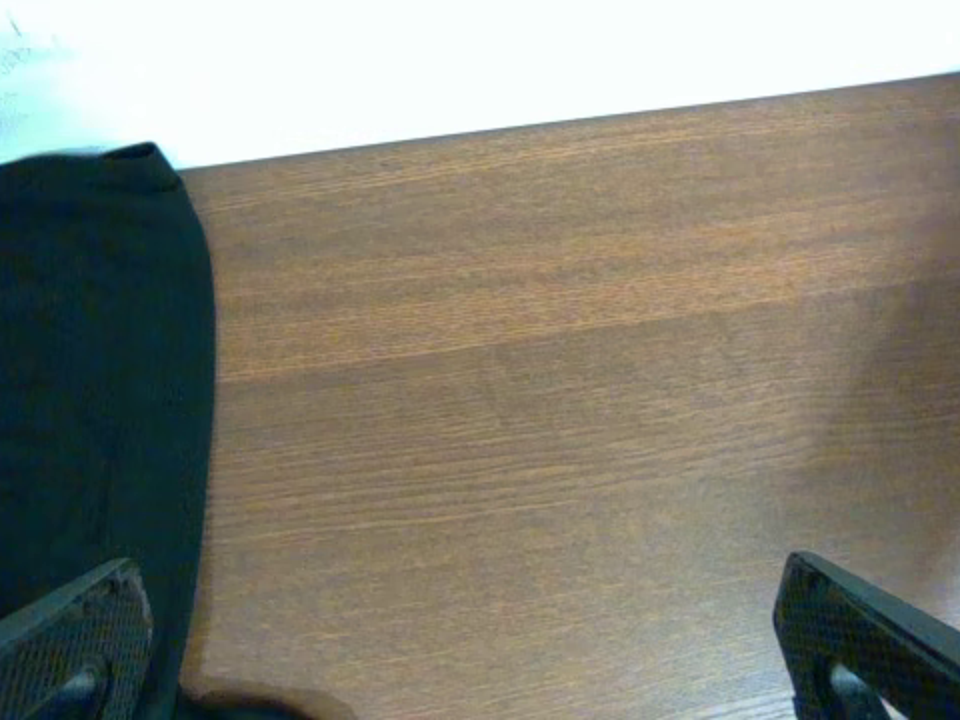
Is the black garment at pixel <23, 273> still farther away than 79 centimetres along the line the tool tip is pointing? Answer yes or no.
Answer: No.
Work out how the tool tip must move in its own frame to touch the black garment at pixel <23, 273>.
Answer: 28.1 centimetres left / 5.7 centimetres down / 31.8 centimetres forward.
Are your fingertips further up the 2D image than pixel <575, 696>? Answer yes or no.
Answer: Yes.
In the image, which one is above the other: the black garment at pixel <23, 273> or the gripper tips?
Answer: The black garment at pixel <23, 273>.
